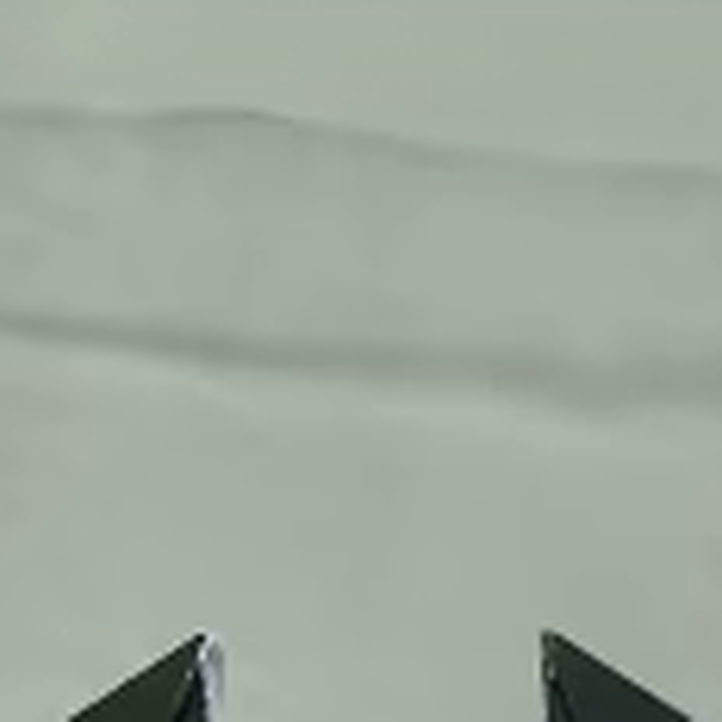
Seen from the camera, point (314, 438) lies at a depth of 334mm.
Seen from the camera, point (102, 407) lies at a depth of 351mm.
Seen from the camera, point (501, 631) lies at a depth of 322mm.
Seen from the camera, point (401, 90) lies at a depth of 323mm.
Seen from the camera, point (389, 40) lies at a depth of 324mm.
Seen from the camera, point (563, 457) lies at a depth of 314mm.
